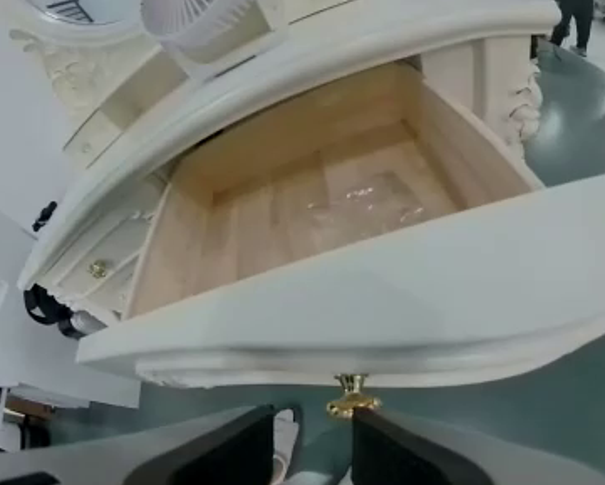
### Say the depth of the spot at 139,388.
106.9 cm

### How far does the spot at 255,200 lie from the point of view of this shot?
33.9 cm

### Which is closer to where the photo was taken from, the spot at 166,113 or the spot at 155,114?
the spot at 166,113

